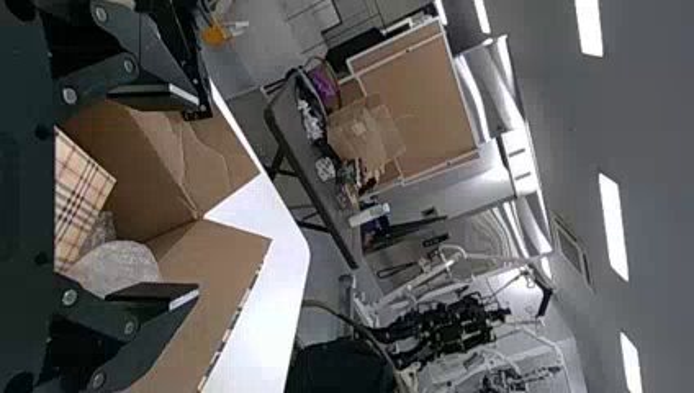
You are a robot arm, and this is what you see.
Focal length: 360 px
camera depth of pixel (251, 259) = 1.0 feet
closer: pixel (634, 226) or pixel (617, 63) = pixel (617, 63)
pixel (622, 241) distance from lens = 11.4 feet
pixel (457, 339) depth (from camera) = 9.8 feet
pixel (496, 28) camera distance = 15.2 feet
pixel (668, 370) depth value = 12.0 feet
